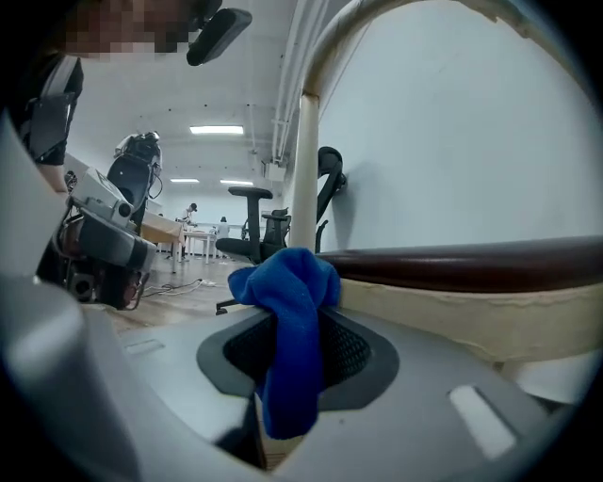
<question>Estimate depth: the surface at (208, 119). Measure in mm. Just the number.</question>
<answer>2869</answer>
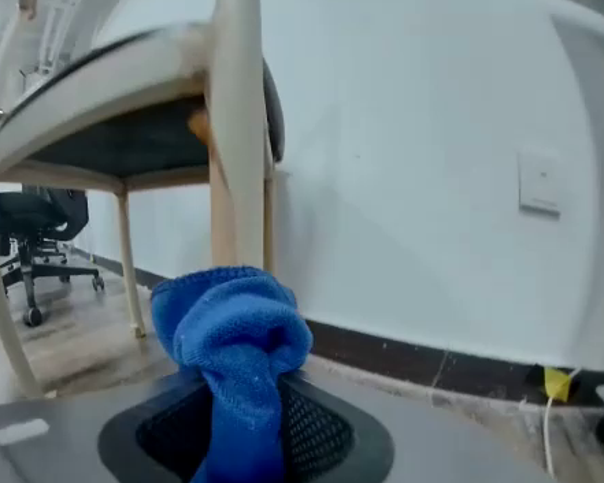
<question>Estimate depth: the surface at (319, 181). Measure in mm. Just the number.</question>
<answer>406</answer>
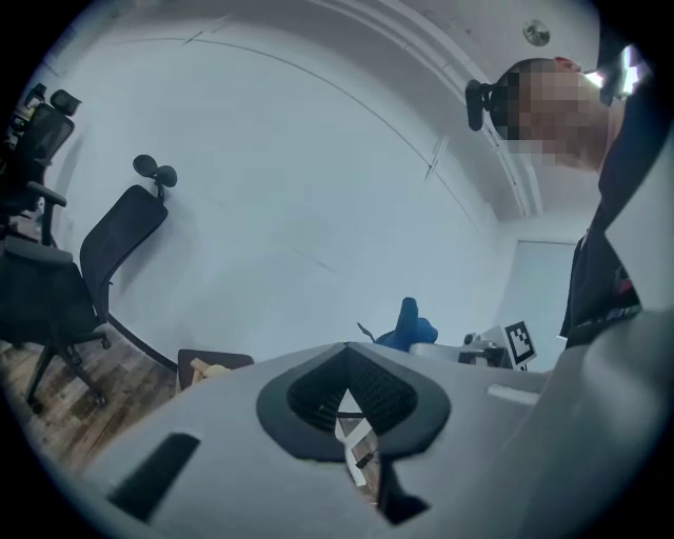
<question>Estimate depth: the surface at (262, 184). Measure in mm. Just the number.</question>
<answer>716</answer>
